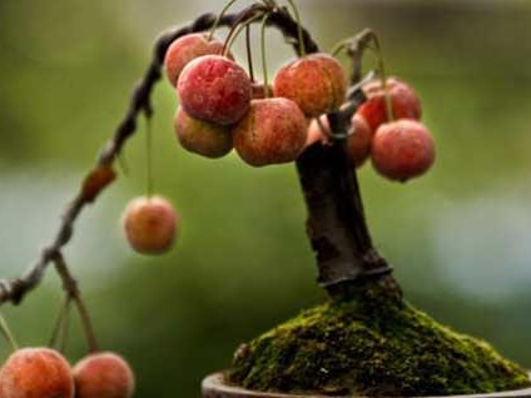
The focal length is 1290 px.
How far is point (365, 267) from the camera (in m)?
0.377
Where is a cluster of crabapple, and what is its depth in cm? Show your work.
Pixel: (289, 110)
Edge pixels: (169, 80), (432, 140)
Size in the image = sqrt((432 - 169)**2 + (140 - 80)**2) = 270 px
Physical size ~ 6.9 cm
Distance = focal length * physical size / size in the image = 1290 * 6.9 / 270 = 33.0 cm
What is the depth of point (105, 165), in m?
0.416
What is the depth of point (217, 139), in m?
0.329
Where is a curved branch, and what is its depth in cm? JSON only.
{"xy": [103, 160], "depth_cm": 41.8}
